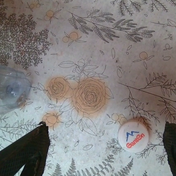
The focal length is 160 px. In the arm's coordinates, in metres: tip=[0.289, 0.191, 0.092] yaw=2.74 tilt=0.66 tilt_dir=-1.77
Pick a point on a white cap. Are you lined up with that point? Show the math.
White cap: pixel (132, 135)
Spot straight below the gripper: (117, 120)
Gap right in the picture ≈ 0.016 m
Gap up in the picture ≈ -0.014 m
Picture right, in the arm's axes = (cos(yaw), sin(yaw)) = (cos(2.74), sin(2.74)) = (-0.920, 0.391)
Picture up, in the arm's axes = (-sin(yaw), cos(yaw)) = (-0.391, -0.920)
Move = gap right × picture right + gap up × picture up = 0.016 × (-0.920, 0.391) + (-0.014) × (-0.391, -0.920) = (-0.009, 0.019) m
Goal = tip + move = (0.289, 0.191) + (-0.009, 0.019) = (0.280, 0.210) m
Length of the move = √((-0.009)² + 0.019²) = 0.021 m
Lined up (within 0.02 m)? 0.021 ≥ 0.02, so no
